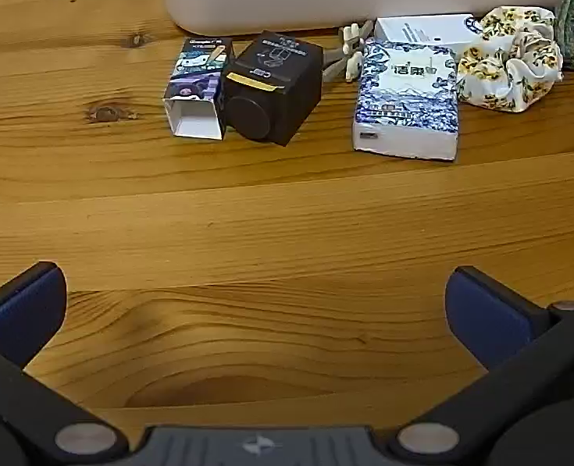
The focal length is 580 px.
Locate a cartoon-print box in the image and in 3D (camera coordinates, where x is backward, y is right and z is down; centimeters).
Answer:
[197,86], at (-25.4, -4.0, -6.6)

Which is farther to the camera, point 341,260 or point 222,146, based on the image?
point 222,146

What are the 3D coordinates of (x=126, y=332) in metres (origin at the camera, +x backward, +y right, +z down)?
(-0.206, -0.058, 0.038)

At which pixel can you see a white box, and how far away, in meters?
[425,28], 0.296 meters

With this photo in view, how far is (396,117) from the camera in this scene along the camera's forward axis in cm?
24.4

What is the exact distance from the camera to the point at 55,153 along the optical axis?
261 mm

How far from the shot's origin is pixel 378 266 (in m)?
0.225

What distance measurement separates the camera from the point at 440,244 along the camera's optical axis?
0.231m

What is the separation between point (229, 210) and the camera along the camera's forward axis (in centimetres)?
24.2

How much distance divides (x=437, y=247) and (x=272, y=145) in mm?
89

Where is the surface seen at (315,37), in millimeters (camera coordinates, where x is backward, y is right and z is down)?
(-313, 17, -109)

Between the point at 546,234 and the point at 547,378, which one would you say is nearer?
the point at 547,378

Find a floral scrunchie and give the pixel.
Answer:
[510, 69]

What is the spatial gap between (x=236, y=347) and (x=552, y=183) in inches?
6.29

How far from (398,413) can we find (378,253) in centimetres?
6.7

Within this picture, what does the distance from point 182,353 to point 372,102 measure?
13.3 cm

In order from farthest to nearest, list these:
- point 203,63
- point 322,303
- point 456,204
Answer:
point 203,63 → point 456,204 → point 322,303

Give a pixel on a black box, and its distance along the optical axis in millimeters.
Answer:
(272, 88), 240 millimeters

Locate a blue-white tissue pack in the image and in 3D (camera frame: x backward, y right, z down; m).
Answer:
(408, 97), at (-0.252, 0.055, -0.060)

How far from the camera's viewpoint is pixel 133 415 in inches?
7.36

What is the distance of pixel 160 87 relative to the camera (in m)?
0.291

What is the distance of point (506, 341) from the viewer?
0.371ft
